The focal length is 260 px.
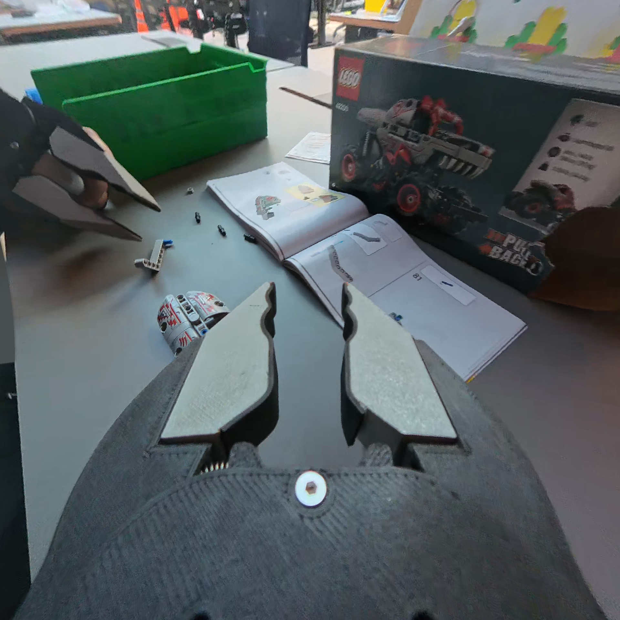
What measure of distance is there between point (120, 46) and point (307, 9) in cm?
80.8

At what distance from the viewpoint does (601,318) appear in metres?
0.221

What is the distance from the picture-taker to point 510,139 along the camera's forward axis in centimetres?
18.7

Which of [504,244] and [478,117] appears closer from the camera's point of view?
[478,117]

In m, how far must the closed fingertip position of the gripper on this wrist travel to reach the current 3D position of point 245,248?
0.164

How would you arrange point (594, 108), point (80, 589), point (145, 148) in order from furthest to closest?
1. point (145, 148)
2. point (594, 108)
3. point (80, 589)

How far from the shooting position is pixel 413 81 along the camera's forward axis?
211 millimetres

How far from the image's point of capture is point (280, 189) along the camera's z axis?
0.357 m

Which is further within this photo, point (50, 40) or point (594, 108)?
point (50, 40)

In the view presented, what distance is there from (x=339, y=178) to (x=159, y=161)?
0.883 feet

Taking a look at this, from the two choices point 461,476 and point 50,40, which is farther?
point 50,40

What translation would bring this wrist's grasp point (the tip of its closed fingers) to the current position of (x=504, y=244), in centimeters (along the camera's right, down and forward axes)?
(17.1, -4.3, 7.5)

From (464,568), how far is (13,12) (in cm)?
412.2

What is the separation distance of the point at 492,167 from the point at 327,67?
15.523ft

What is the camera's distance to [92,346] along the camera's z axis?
0.218 meters

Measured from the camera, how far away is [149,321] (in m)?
0.233

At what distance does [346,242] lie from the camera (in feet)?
0.859

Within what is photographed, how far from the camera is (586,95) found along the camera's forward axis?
0.152 m

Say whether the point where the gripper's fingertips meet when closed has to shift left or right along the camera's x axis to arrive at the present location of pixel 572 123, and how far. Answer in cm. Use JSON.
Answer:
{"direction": "right", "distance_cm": 16.3}

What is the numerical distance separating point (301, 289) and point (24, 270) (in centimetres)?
29.7

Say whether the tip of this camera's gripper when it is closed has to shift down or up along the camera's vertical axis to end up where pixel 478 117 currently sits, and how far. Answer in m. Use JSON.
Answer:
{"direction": "up", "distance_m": 0.129}

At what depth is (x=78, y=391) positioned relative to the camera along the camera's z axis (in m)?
0.196

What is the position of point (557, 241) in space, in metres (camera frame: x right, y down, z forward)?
(0.191, -0.053, 0.201)

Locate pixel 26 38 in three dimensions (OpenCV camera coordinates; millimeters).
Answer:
(-2057, -1966, 1887)

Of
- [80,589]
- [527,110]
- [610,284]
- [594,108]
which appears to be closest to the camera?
[80,589]

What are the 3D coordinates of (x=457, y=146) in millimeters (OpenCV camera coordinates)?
(121, -134, 214)

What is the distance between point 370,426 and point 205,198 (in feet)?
1.227
